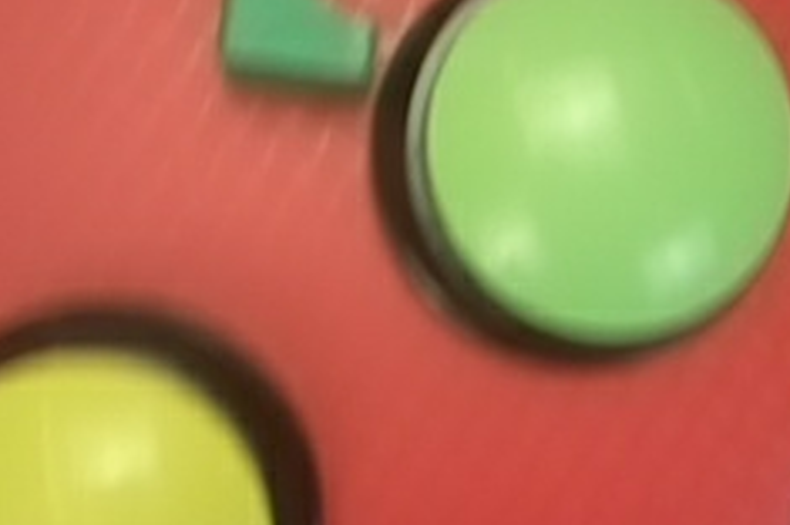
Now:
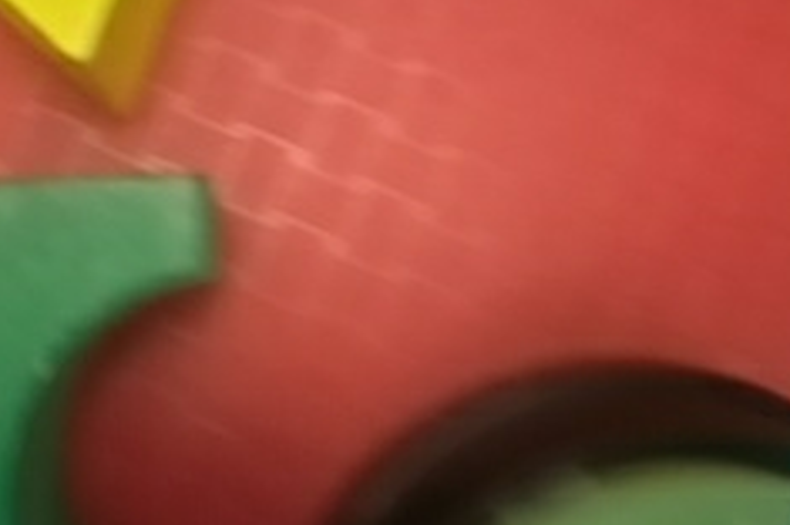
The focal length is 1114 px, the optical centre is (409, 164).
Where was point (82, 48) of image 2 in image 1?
out of view
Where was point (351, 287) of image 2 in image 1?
out of view
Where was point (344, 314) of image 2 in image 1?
out of view
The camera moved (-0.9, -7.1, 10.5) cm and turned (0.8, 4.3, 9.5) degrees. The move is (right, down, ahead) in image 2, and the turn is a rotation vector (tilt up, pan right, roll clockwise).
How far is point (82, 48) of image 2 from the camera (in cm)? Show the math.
Same point in image 1: out of view, so can't triangulate
Estimated depth ≈ 10.4 cm
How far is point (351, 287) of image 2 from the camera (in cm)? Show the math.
Same point in image 1: out of view, so can't triangulate
Estimated depth ≈ 13.9 cm
